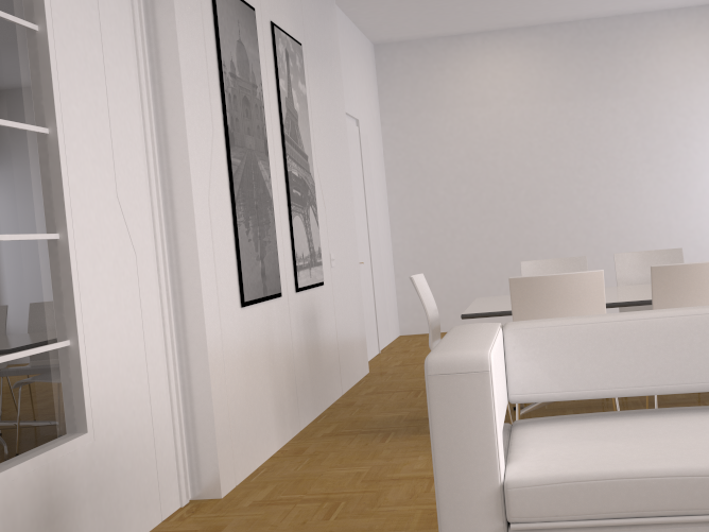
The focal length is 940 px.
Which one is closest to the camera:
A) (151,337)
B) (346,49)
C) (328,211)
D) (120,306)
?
(120,306)

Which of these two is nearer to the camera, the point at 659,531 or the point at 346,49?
the point at 659,531

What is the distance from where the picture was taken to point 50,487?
3.39 meters

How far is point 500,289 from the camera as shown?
36.4ft

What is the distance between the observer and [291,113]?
6.43 metres

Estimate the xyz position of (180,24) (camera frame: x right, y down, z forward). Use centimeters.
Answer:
(-83, -116, 458)

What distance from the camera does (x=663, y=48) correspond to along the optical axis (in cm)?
1062

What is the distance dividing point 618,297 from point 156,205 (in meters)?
2.61

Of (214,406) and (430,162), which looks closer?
(214,406)

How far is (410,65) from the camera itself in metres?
11.2

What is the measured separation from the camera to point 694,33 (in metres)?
10.5

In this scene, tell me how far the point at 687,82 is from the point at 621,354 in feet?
27.8

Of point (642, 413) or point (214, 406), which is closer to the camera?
point (642, 413)

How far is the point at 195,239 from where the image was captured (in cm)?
455

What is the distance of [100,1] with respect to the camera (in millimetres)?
4122

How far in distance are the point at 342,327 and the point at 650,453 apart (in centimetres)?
505

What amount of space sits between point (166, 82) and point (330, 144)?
3193 mm

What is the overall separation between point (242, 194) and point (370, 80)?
19.5 feet

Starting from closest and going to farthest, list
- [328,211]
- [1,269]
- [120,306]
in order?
[1,269] → [120,306] → [328,211]

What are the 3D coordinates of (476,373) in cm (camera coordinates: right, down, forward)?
(32, 28, 248)

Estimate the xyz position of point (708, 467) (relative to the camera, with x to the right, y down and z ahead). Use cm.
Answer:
(91, 52, 238)

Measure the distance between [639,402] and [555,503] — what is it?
365 cm

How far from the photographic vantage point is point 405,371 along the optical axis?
8288mm
